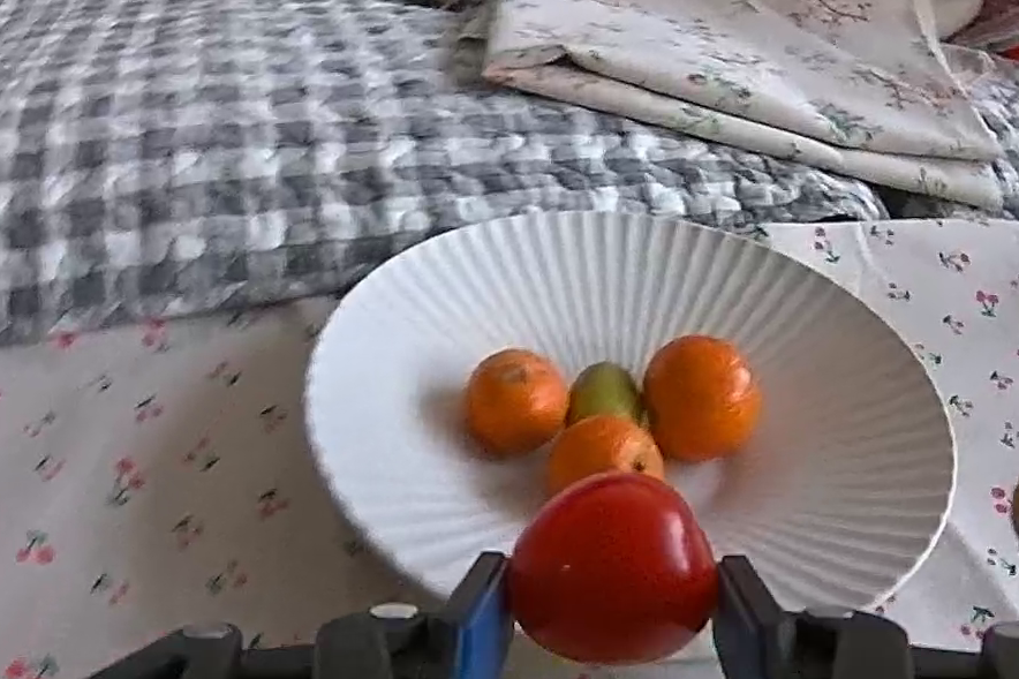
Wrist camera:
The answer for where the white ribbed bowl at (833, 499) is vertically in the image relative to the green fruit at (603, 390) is down.
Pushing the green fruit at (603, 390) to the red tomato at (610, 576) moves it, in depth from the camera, closer
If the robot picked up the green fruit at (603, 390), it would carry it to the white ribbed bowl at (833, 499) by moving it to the right in the frame.
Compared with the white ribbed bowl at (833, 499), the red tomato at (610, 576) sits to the left in the photo.
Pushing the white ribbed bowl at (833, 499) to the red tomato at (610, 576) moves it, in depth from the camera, closer
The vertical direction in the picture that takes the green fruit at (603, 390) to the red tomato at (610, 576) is down.
